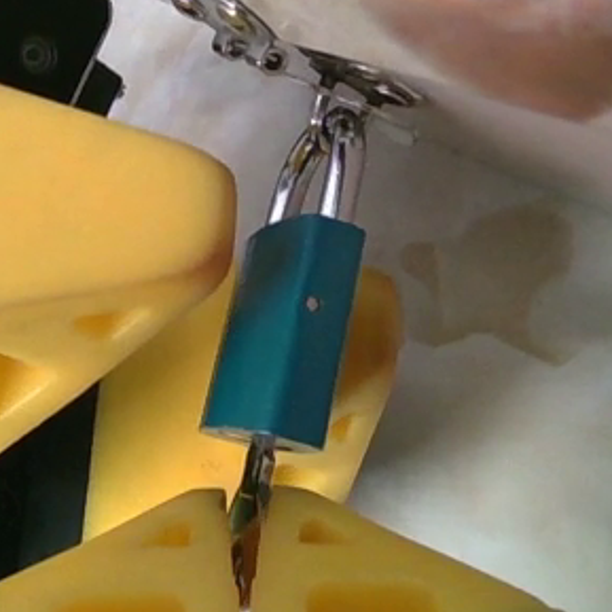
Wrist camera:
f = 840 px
Operator: The teal-blue padlock near (280, 352): how wide? (in millimeters)
Robot: 13 mm
Operator: How far from the camera would you say the teal-blue padlock near (280, 352) is? (in millimeters)
Robot: 86 mm
